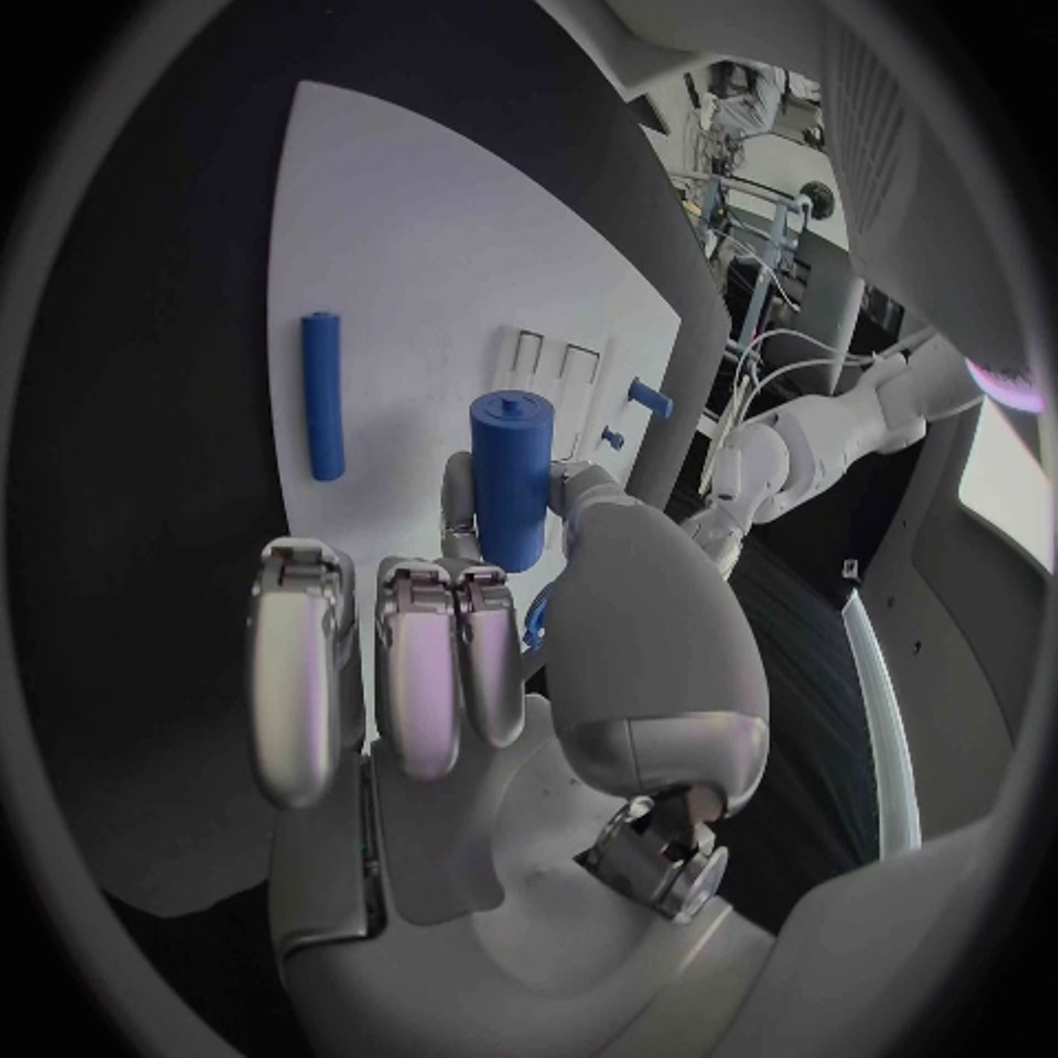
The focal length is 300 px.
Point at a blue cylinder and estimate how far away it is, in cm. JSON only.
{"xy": [320, 342], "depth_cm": 8.0}
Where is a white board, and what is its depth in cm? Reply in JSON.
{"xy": [430, 252], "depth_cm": 10.5}
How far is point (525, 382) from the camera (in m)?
0.165
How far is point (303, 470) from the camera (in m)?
0.105
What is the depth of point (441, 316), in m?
0.123
